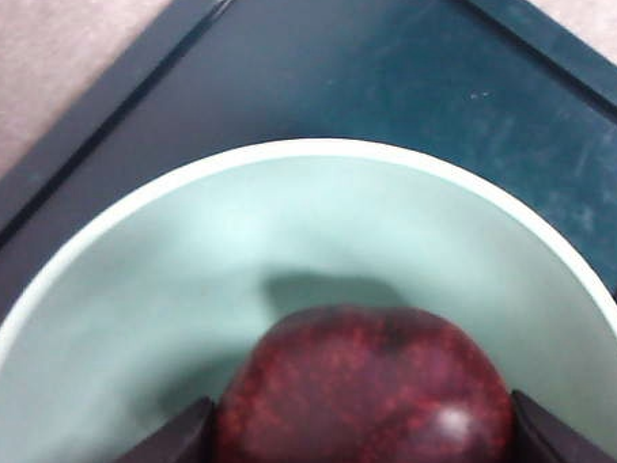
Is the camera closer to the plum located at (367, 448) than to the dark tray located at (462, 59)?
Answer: Yep
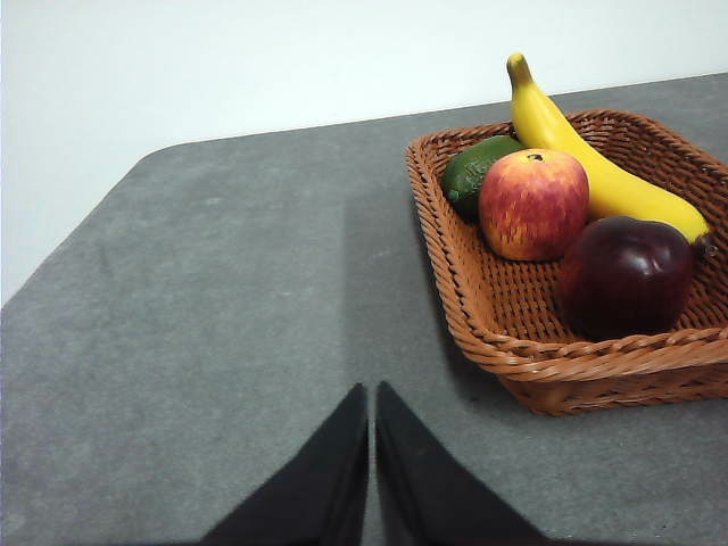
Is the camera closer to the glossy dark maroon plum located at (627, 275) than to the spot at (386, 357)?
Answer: Yep
